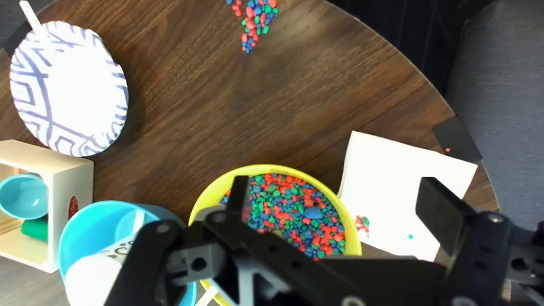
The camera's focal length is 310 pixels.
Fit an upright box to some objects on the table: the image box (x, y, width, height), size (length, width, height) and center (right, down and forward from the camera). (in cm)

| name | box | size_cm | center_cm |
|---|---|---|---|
| patterned paper plate | [10, 21, 118, 136] | [14.7, 14.3, 3.9] | [-22.7, -7.3, 37.2] |

